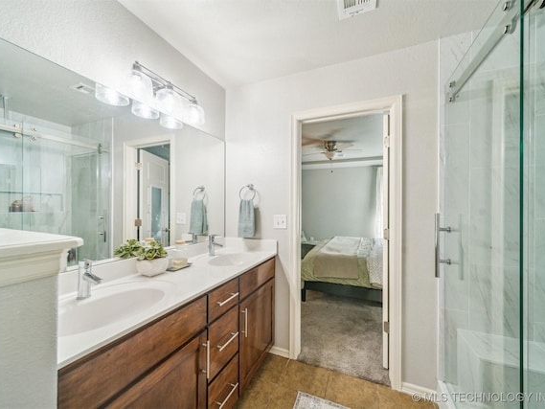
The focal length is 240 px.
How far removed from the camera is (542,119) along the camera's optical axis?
106 cm

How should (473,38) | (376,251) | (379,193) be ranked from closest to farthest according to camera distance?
1. (473,38)
2. (376,251)
3. (379,193)

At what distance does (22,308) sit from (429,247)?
190 cm

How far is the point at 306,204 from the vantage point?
6041mm

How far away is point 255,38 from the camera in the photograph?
156 centimetres

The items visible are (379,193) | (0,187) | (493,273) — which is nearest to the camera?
(0,187)

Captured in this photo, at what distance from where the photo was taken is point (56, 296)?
511 mm

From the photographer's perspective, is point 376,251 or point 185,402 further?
point 376,251

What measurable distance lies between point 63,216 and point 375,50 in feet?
6.94

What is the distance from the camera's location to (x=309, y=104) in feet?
6.22

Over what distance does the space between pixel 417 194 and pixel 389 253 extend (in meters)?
0.46

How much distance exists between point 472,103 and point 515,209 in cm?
69

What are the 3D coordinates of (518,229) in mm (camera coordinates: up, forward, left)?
(-116, 1056, -1149)

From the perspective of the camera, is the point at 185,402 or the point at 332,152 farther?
the point at 332,152

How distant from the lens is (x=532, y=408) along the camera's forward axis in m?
1.02

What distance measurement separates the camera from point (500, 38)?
1101 mm

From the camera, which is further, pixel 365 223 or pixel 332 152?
pixel 365 223

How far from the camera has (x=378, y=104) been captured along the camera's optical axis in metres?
1.68

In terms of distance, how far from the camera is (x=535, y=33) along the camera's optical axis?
3.26 feet

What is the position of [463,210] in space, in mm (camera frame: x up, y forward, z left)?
(-36, 1415, -1183)

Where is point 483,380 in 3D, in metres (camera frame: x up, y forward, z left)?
(-0.94, 1.21, -1.12)

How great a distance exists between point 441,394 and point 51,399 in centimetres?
199

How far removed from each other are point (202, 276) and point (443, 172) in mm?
1655
